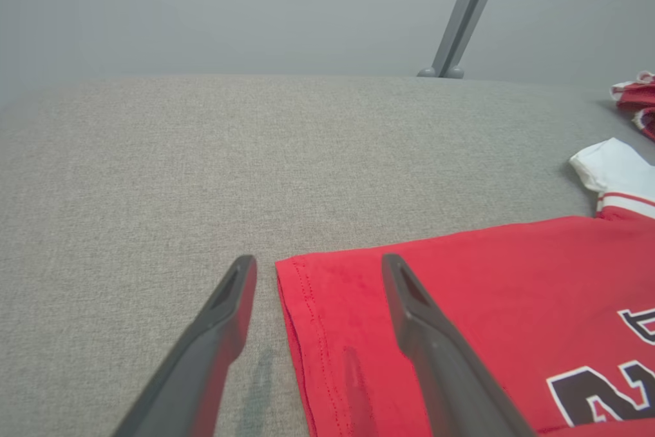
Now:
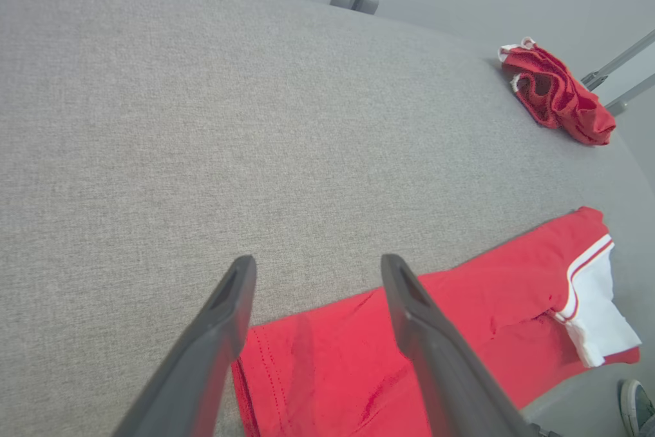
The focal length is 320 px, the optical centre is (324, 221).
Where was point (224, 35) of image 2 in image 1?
[319, 110]
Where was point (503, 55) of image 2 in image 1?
[617, 94]
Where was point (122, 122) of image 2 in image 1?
[231, 186]
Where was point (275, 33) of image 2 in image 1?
[365, 104]
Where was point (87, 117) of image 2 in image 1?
[203, 184]
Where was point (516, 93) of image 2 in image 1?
[642, 130]
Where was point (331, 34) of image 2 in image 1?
[419, 98]
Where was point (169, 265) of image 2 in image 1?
[263, 317]
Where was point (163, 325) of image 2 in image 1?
[253, 382]
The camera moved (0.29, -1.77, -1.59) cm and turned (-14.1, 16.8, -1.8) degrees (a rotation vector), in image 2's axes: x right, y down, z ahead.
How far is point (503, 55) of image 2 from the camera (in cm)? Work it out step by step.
In image 1: (617, 94)
Lens distortion: too large to triangulate
Depth ≈ 44.4 cm
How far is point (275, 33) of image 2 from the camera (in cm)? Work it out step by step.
In image 1: (365, 104)
Lens distortion: small
With the camera's turn undone = (365, 104) rotated by (14.1, -16.8, 1.8) degrees = (275, 3)
Shift in y = 3 - 33 = -30 px
Pixels from centre = 3 - 221 = -218 px
Depth = (focal length * move down - pixels from centre * move ahead) / shift = (320 * (-1.77) - (-218) * (-1.59)) / (-30) = (-566.4 - 346.62) / (-30) = -913.02 / (-30) = 30.4 cm
